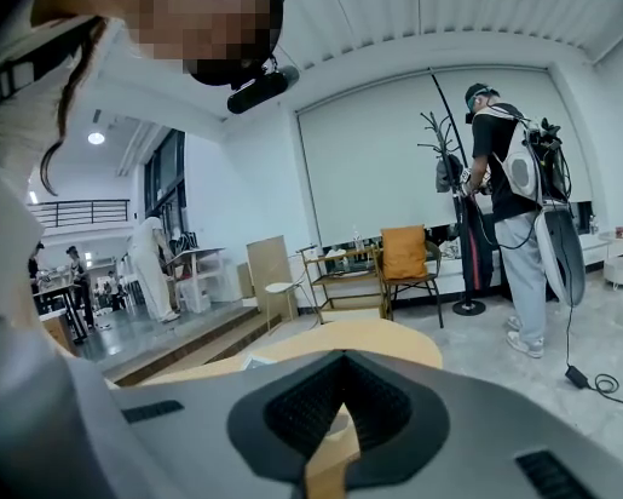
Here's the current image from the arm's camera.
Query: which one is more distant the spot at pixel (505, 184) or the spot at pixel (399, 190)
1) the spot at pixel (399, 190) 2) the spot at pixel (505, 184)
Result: 1
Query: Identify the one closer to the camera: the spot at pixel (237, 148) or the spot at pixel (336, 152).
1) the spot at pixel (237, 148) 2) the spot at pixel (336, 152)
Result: 2
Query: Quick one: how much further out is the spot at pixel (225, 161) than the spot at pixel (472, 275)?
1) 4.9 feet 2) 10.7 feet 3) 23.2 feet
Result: 1
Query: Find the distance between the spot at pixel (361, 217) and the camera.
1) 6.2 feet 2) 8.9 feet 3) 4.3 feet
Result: 1
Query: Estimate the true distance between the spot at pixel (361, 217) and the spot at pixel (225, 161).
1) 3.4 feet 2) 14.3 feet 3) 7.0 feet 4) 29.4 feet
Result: 3
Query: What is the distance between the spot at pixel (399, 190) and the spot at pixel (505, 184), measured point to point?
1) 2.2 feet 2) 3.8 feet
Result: 2
